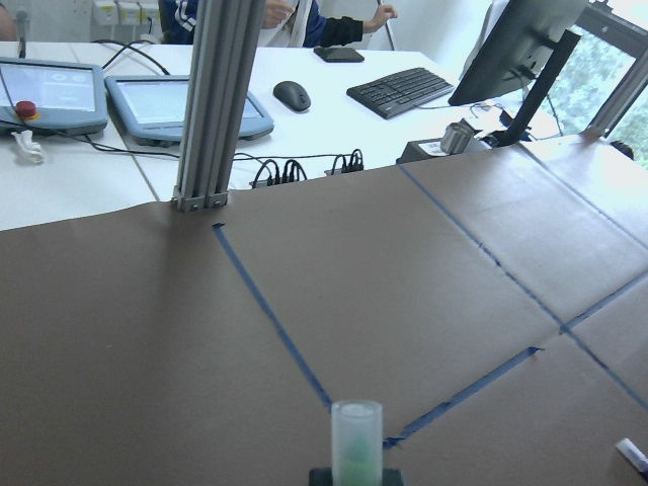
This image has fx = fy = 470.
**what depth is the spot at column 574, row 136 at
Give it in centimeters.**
About 129.3cm.

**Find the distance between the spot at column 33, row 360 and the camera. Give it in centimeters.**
Its depth is about 42.7cm.

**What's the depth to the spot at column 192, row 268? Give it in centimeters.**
55.9cm from the camera.

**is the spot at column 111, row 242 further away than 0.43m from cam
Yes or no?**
Yes.

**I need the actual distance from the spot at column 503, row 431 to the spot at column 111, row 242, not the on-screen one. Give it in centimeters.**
Around 49.5cm.

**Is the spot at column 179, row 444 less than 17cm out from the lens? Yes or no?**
No.

